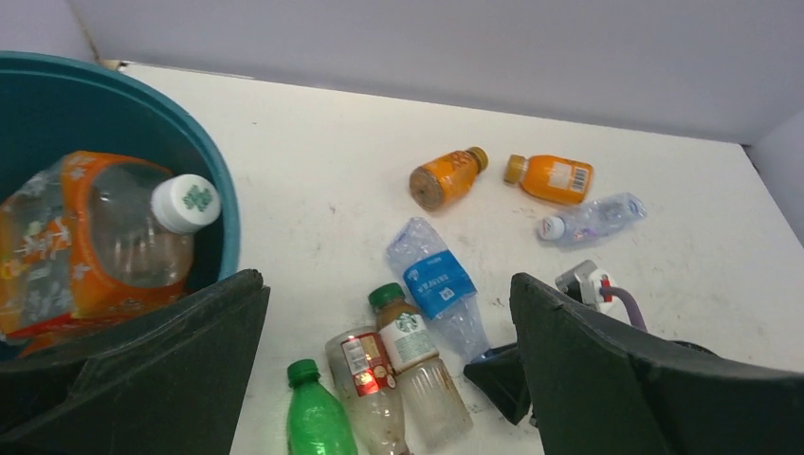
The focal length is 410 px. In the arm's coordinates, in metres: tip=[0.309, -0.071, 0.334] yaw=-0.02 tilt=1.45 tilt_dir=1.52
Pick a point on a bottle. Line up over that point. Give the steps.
Bottle: pixel (433, 402)
Going straight down, the gripper lands at: (327, 407)
Error right in the image ~ 0.103 m
Error up in the image ~ 0.009 m
Image right, in the arm's axes = (cos(yaw), sin(yaw)) = (cos(-0.02), sin(-0.02)) = (1.000, -0.020)
Image up, in the arm's axes = (-sin(yaw), cos(yaw)) = (0.020, 1.000)
Move = error right * image right + error up * image up = 0.103 * (1.000, -0.020) + 0.009 * (0.020, 1.000) = (0.103, 0.007) m
Goal = tip + move = (0.309, -0.071) + (0.103, 0.007) = (0.412, -0.064) m
Distance to move = sqrt(0.103**2 + 0.007**2) = 0.103 m
Lined up already (within 0.02 m)? 0.103 >= 0.02, so no
